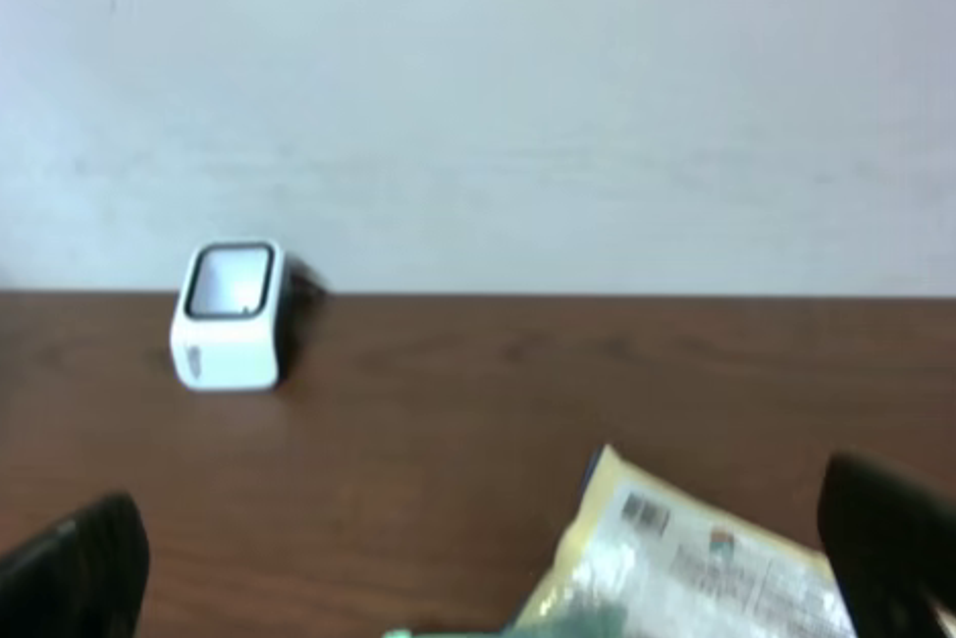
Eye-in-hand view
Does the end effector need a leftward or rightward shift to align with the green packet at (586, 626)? right
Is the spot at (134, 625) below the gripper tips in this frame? yes
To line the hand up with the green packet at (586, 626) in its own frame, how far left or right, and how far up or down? right 0.06 meters; down 0.24 meters
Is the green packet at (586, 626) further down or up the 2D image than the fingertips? down
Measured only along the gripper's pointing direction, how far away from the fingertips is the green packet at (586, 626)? 0.17 meters
